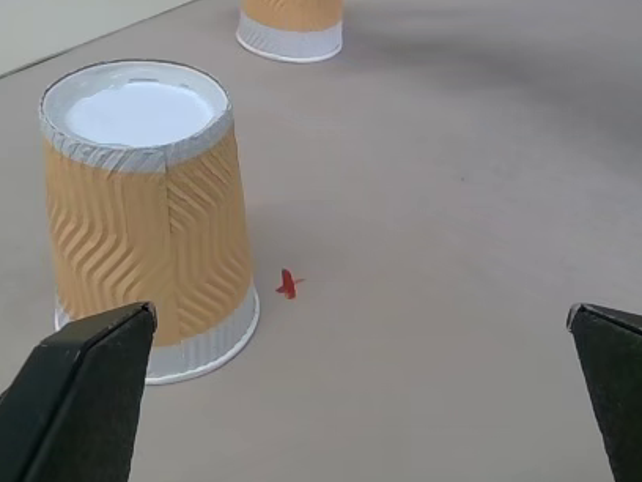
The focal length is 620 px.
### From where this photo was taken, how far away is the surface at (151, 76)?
The depth is 19.3 centimetres.

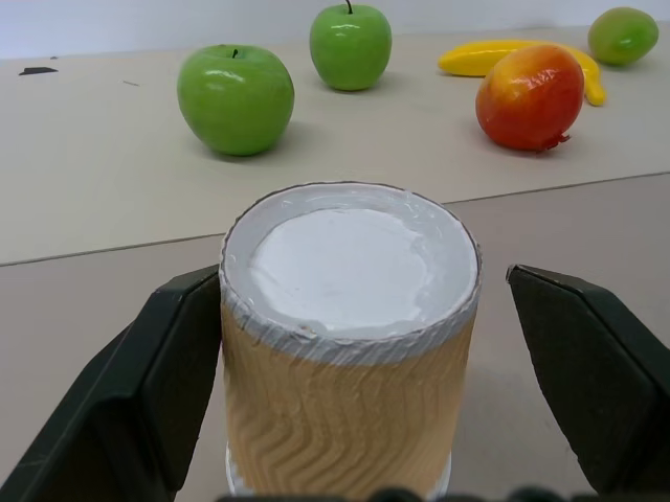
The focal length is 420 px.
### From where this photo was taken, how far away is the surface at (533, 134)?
The depth is 27.7 centimetres.

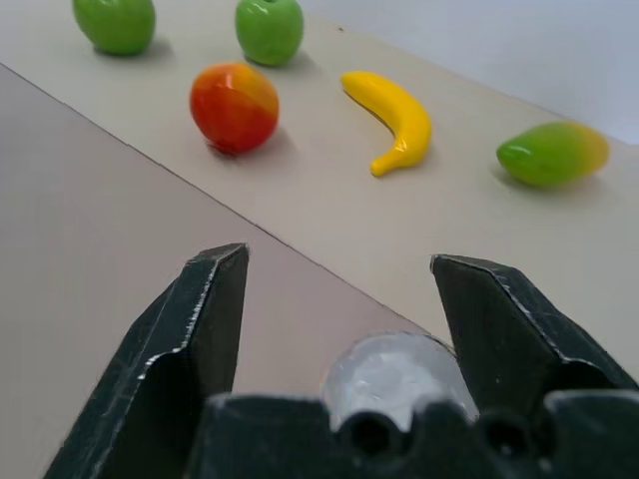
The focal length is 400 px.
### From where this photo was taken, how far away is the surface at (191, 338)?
The depth is 6.0 centimetres.

